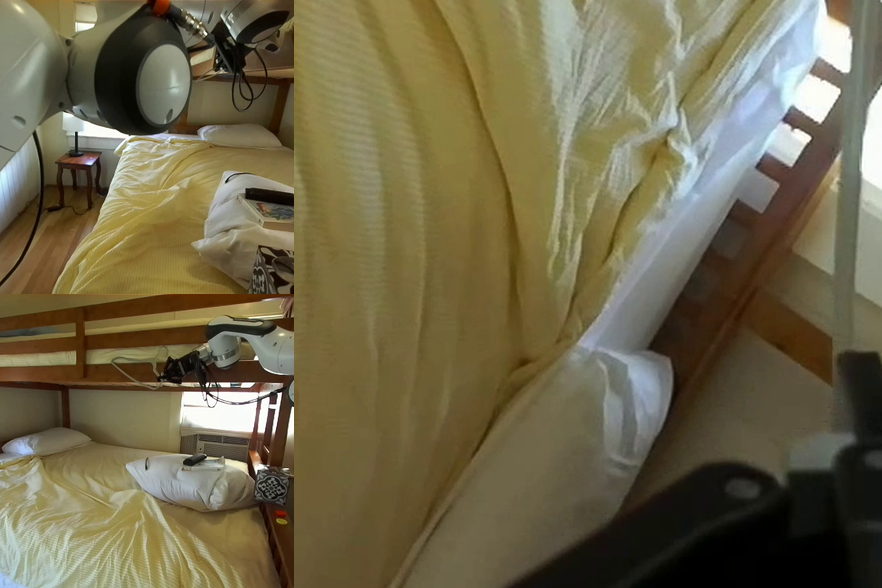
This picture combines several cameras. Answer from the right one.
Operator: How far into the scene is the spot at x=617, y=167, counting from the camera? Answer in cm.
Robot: about 136.0 centimetres
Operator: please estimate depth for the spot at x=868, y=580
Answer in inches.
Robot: about 3.7 inches
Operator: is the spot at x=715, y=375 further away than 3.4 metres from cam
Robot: no
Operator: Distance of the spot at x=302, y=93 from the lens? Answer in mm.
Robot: about 872 millimetres
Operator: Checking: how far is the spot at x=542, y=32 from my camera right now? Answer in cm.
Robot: about 102.1 centimetres
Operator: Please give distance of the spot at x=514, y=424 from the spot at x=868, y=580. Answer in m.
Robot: about 1.457 metres
